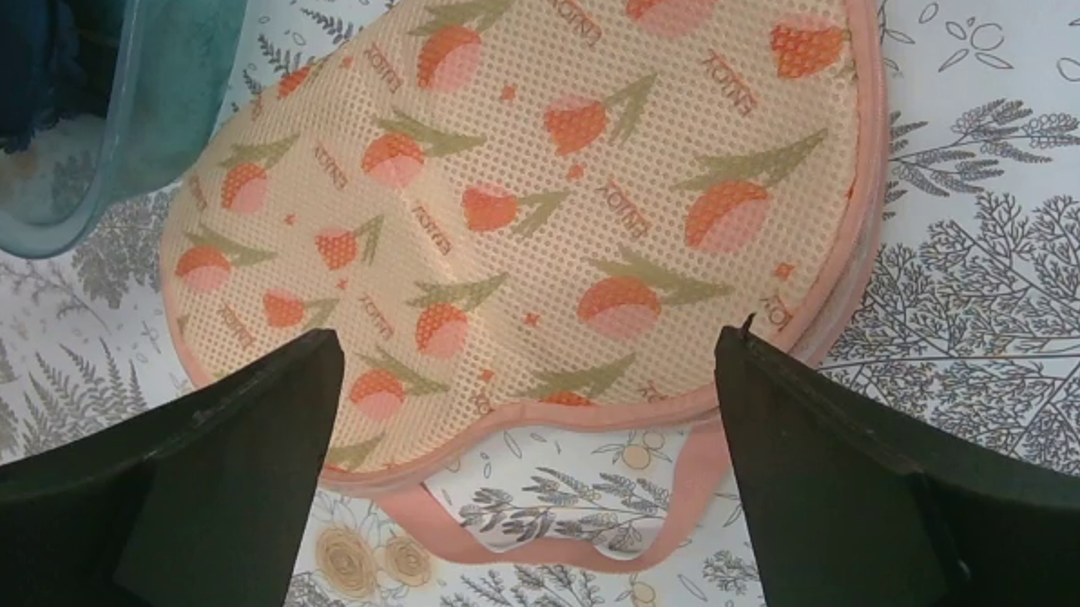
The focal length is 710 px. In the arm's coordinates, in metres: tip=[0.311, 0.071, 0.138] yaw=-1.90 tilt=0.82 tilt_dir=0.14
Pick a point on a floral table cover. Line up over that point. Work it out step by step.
Floral table cover: pixel (981, 327)
Going straight down, the gripper lands at: (658, 268)
Offset right in the picture ≈ 0.095 m
Offset up in the picture ≈ -0.016 m
Picture right, in the arm's axes = (cos(yaw), sin(yaw)) = (cos(-1.90), sin(-1.90)) = (-0.323, -0.946)
Picture up, in the arm's axes = (-sin(yaw), cos(yaw)) = (0.946, -0.323)
Move = offset right × picture right + offset up × picture up = 0.095 × (-0.323, -0.946) + (-0.016) × (0.946, -0.323) = (-0.046, -0.085) m
Target = tip + move = (0.311, 0.071) + (-0.046, -0.085) = (0.265, -0.014) m
Length of the move = √((-0.046)² + (-0.085)²) = 0.097 m
Lined up already (within 0.02 m)? 0.097 ≥ 0.02, so no
